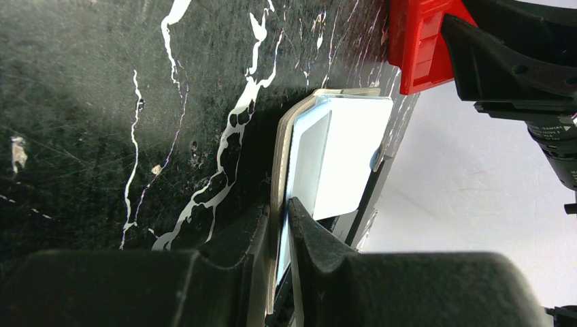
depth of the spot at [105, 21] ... 0.065 m
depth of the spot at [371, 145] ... 0.221 m
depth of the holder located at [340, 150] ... 0.198 m
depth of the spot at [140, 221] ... 0.097 m
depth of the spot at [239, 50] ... 0.107 m
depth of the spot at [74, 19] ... 0.061 m
